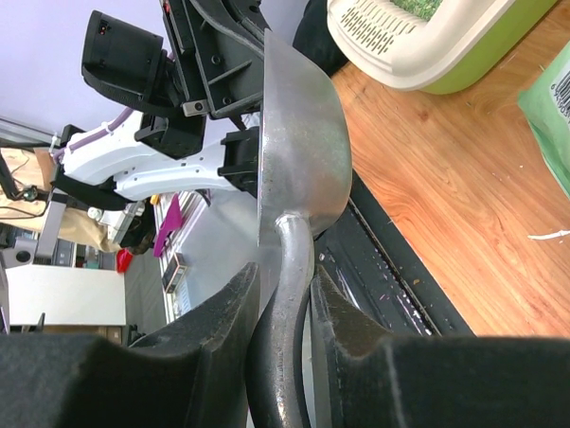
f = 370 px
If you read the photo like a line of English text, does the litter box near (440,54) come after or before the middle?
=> after
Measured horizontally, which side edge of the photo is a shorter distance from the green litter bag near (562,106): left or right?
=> right
